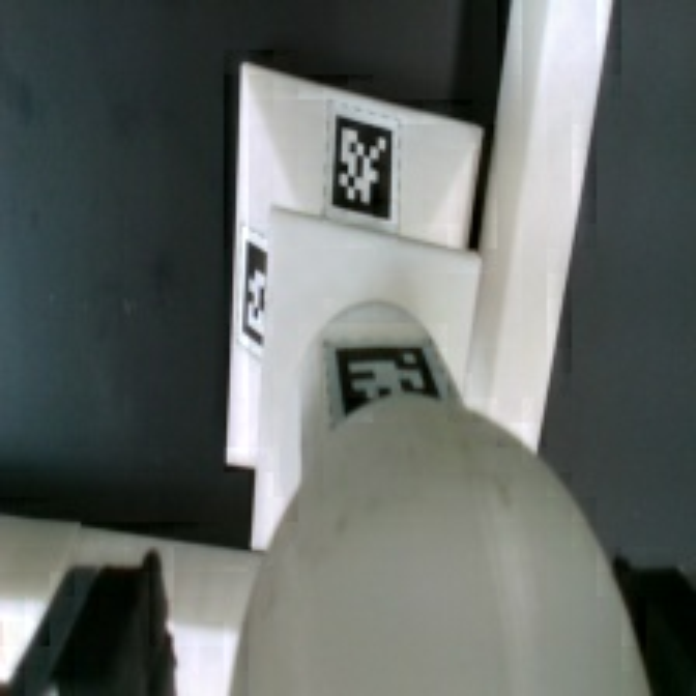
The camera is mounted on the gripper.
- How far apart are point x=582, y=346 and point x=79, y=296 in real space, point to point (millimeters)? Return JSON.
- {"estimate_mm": 200}
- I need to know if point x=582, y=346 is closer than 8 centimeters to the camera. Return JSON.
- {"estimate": false}
